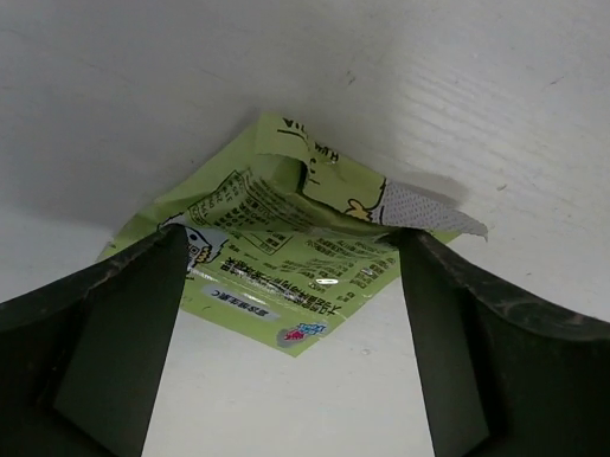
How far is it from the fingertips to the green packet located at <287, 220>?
0.015 m
